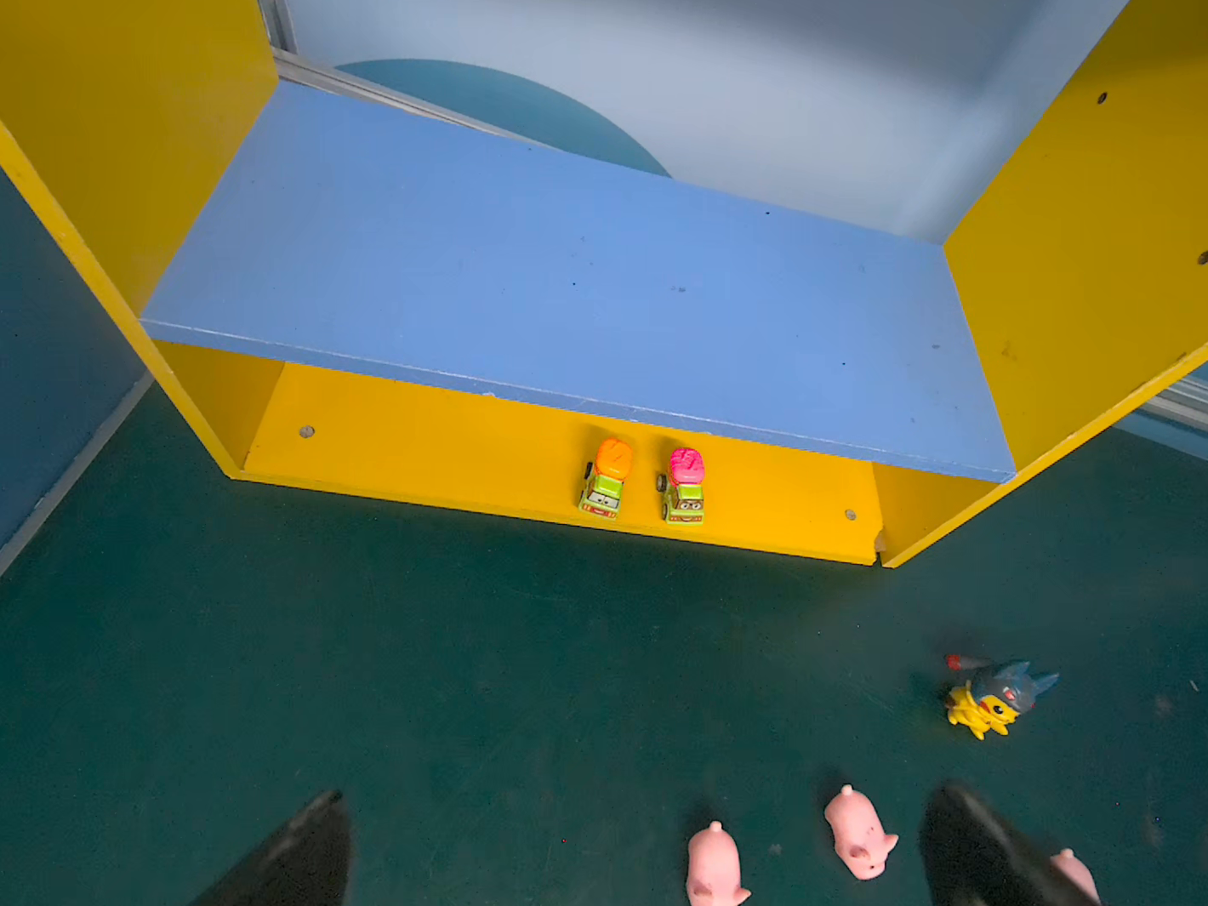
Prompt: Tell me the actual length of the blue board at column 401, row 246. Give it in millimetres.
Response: That's around 476 mm.

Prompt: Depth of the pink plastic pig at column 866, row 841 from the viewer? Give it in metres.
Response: Its depth is about 0.348 m.

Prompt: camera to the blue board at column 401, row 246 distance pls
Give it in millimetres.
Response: The camera is 326 mm from the blue board at column 401, row 246.

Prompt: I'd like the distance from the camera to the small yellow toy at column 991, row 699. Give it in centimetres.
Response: Its depth is about 38.9 cm.

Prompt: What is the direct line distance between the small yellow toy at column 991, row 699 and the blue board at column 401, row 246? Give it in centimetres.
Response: 46.3 cm

